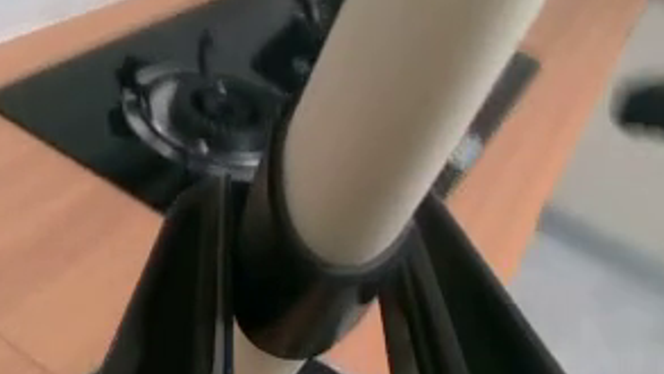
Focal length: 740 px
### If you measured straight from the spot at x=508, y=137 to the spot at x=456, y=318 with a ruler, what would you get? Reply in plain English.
Estimated: 0.88 m.

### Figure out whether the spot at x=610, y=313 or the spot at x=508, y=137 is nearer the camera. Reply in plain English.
The spot at x=508, y=137 is closest.

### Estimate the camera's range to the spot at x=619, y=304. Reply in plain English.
I'd estimate 2.05 m.

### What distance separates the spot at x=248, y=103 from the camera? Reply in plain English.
Around 0.78 m.

